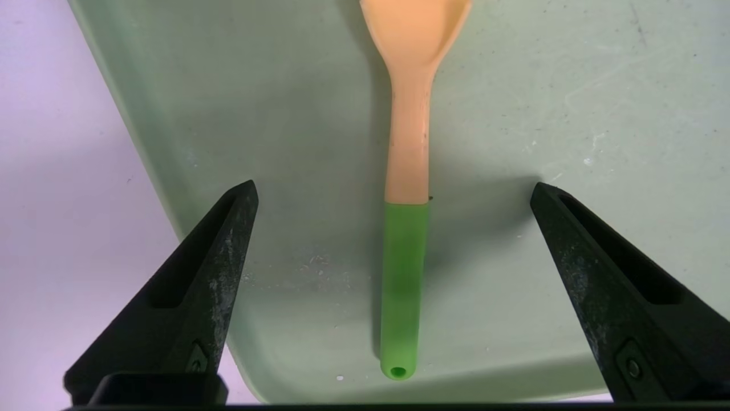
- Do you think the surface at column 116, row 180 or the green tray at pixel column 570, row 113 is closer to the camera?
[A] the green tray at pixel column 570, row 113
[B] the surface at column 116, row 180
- [A]
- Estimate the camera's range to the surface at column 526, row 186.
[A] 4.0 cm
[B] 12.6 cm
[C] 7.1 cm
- [B]
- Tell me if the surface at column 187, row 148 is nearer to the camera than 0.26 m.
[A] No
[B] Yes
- [B]
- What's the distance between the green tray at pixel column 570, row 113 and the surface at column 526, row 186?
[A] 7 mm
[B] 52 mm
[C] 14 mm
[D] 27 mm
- [D]
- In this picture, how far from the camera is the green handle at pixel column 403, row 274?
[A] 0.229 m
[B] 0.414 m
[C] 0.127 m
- [C]
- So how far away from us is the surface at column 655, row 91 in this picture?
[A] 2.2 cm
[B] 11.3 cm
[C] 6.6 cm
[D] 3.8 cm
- [B]
